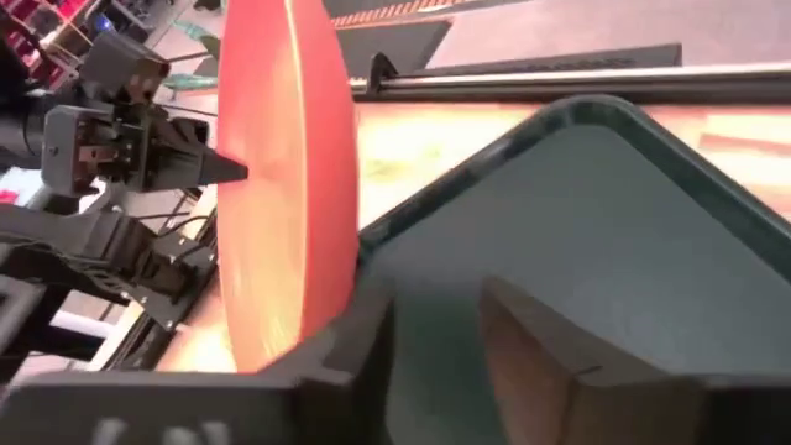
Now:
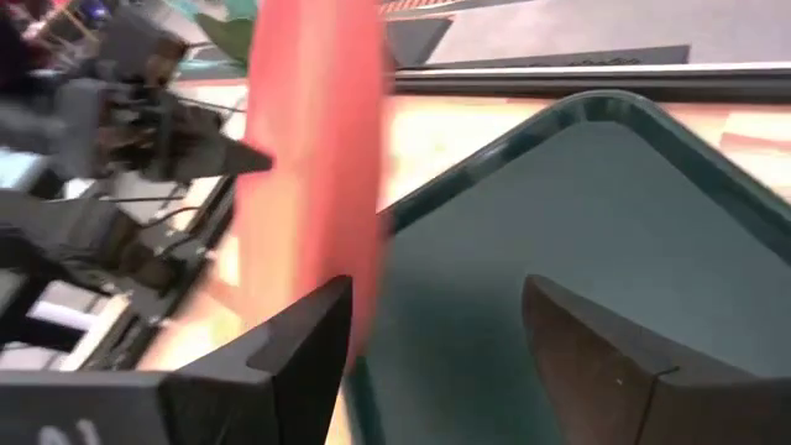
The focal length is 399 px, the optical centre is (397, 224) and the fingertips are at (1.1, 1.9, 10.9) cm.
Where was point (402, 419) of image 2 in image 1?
[402, 416]
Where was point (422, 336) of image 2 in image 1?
[418, 337]
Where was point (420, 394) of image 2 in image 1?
[418, 392]
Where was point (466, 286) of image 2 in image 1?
[459, 287]
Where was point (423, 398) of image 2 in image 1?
[421, 396]
